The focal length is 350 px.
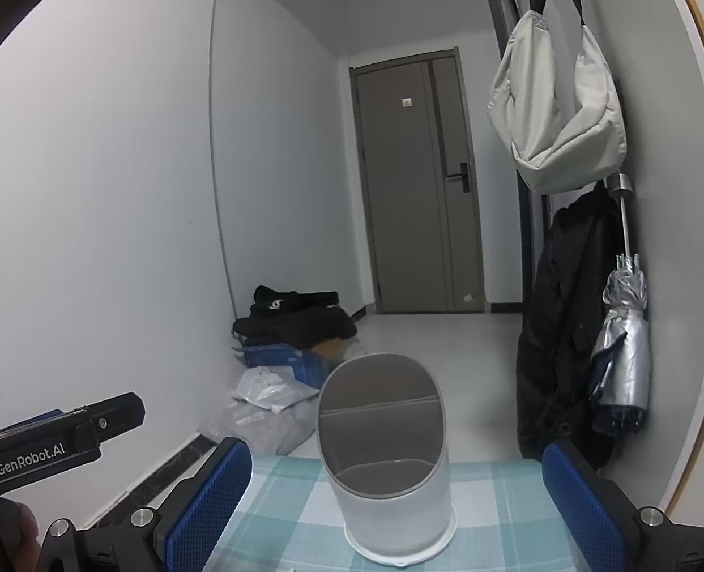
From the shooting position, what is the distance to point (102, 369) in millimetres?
852

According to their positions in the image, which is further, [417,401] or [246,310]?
[246,310]

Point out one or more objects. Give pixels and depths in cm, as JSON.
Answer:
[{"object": "checked teal-and-white tablecloth", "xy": [503, 513], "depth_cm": 27.6}, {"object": "folded silver umbrella", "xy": [622, 338], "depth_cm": 30.9}, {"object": "pale bag", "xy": [554, 106], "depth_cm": 38.3}, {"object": "grey door", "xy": [418, 185], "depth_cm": 244.3}, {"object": "white utensil holder", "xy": [390, 491], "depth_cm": 23.2}]

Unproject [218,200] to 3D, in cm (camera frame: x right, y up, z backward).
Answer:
(-57.3, 37.5, -138.7)

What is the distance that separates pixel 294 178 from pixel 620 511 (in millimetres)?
2043

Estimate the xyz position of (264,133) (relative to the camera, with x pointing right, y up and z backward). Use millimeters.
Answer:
(-472, 809, -1676)

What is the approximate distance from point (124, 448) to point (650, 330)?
1319mm

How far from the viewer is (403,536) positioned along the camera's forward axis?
0.763ft

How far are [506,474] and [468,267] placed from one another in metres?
2.214

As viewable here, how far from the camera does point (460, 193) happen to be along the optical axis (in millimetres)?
2328

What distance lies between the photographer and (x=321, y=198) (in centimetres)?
222.6

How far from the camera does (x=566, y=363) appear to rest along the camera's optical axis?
39.5 cm

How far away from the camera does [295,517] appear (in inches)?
12.86

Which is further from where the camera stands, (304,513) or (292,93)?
(292,93)

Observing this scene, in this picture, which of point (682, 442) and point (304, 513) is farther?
point (304, 513)

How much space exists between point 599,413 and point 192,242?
4.410ft

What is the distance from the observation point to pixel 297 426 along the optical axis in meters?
1.148

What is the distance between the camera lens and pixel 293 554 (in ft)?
0.891
